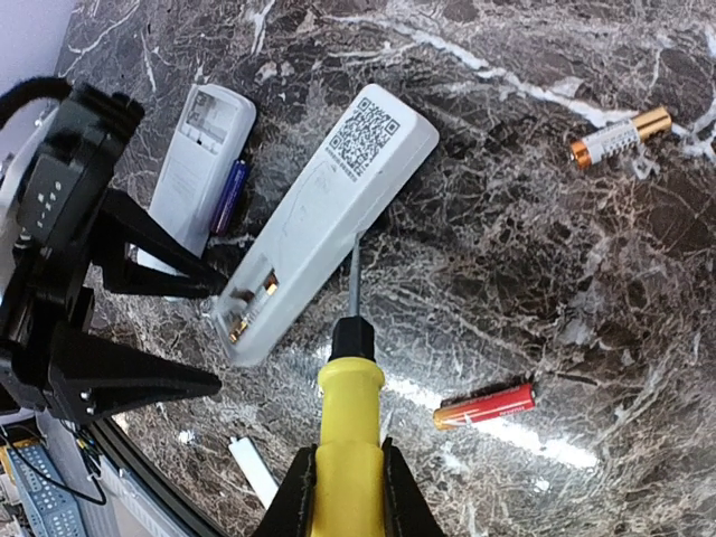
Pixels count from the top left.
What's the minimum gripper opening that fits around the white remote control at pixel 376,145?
3.8 centimetres.
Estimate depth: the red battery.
13.2 centimetres.
